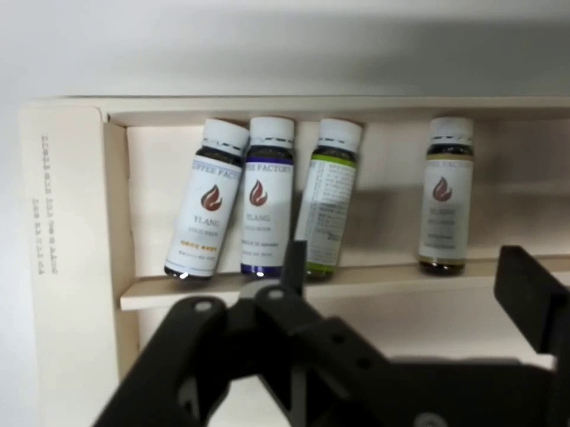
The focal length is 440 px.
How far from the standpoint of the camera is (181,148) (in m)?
0.227

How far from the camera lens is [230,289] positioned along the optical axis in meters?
0.208

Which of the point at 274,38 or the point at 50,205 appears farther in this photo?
the point at 274,38

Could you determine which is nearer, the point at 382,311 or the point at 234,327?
the point at 234,327

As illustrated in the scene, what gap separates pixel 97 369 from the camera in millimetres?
205

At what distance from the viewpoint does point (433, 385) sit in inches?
3.19

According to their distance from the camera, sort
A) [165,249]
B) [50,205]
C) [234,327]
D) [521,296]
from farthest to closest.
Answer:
[165,249]
[50,205]
[521,296]
[234,327]

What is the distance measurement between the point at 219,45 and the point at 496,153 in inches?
6.30

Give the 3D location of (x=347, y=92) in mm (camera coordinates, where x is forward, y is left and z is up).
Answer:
(231, -33, 65)

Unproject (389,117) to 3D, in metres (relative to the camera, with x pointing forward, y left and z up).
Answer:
(0.224, -0.054, 0.050)

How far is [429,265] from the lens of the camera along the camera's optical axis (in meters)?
0.221

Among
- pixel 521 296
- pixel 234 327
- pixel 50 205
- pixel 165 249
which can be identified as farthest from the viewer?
pixel 165 249

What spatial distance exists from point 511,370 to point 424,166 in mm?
153

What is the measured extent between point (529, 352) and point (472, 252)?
6.8 centimetres

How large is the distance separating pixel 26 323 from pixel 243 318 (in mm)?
166

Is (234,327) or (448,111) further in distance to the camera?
(448,111)

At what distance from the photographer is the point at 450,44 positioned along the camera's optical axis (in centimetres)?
23.1

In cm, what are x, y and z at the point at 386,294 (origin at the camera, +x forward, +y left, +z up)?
(23.5, -5.6, -4.5)

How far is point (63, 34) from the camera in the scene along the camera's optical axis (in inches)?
8.91

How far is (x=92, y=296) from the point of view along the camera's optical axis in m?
0.203

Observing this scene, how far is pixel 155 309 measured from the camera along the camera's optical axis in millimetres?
225

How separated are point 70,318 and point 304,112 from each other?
0.143 m

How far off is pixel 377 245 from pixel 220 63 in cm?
12.6
